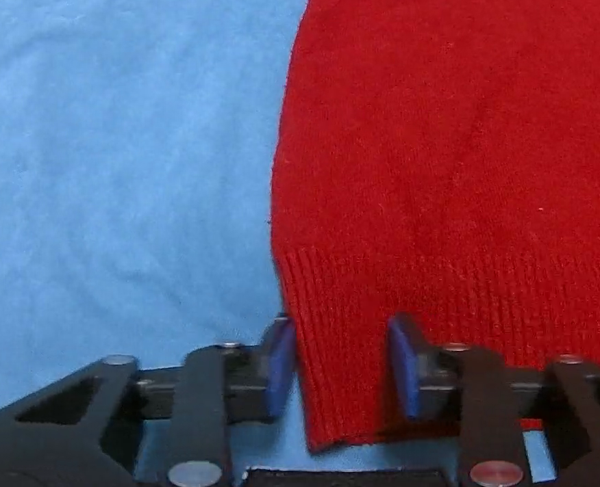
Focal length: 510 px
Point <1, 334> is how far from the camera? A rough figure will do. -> 0.14 m
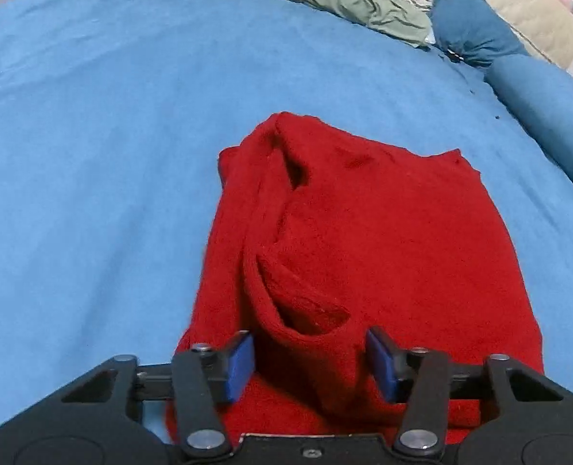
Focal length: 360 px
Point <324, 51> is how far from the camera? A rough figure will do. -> 0.56 m
